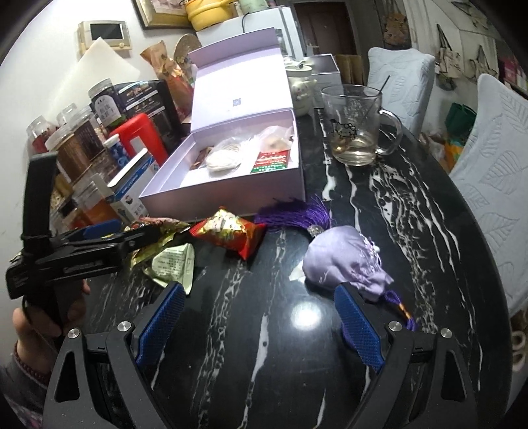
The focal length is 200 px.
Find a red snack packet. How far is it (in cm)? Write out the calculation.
Location: (226, 230)
Endpoints: (205, 219), (258, 243)
Size in the image = √((258 - 205)² + (243 - 219)²) = 58 px
Real size ≈ 6.0 cm
Distance = focal length × real size / size in the image = 200 × 6.0 / 58 = 20.7 cm
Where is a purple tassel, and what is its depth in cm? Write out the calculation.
Location: (297, 213)
Endpoints: (256, 214), (328, 212)
Size in the image = √((328 - 256)² + (214 - 212)²) = 72 px
Real size ≈ 8.4 cm
Distance = focal length × real size / size in the image = 200 × 8.4 / 72 = 23.3 cm
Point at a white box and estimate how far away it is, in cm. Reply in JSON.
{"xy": [241, 88], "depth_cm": 36.6}
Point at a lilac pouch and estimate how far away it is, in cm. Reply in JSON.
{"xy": [340, 255], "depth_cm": 14.6}
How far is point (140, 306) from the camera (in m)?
0.20
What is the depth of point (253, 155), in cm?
35.2
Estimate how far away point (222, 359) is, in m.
0.14
